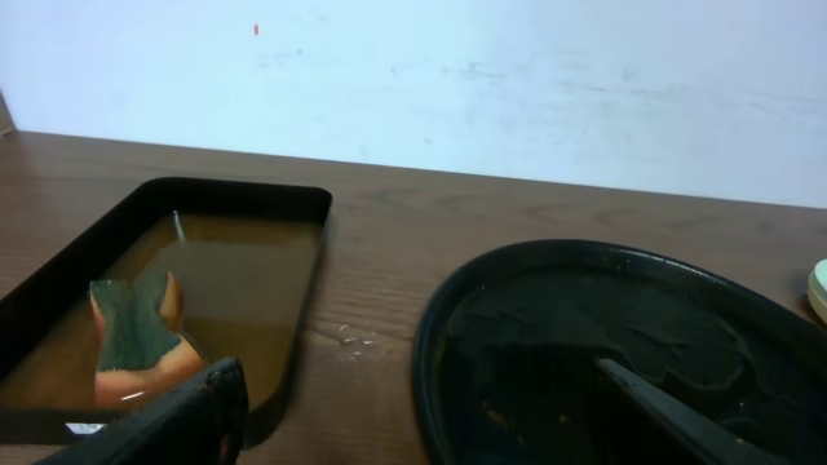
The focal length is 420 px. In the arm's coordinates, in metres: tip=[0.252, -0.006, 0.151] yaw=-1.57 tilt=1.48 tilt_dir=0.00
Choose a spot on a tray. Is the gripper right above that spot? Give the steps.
Tray: pixel (35, 305)
Going straight down, the gripper lands: below the picture
Gap right in the picture ~ -0.247 m
Gap up in the picture ~ 0.151 m
Picture right, in the arm's axes = (cos(yaw), sin(yaw)) = (cos(-1.57), sin(-1.57)) = (0.001, -1.000)
Picture up, in the arm's axes = (-sin(yaw), cos(yaw)) = (1.000, 0.001)
Move = gap right * picture right + gap up * picture up = -0.247 * (0.001, -1.000) + 0.151 * (1.000, 0.001) = (0.151, 0.247) m
Goal = tip + move = (0.252, -0.006) + (0.151, 0.247) = (0.403, 0.241) m
Distance to move = sqrt(0.151**2 + 0.247**2) = 0.289 m
Lined up (within 0.02 m)? 0.289 >= 0.02, so no
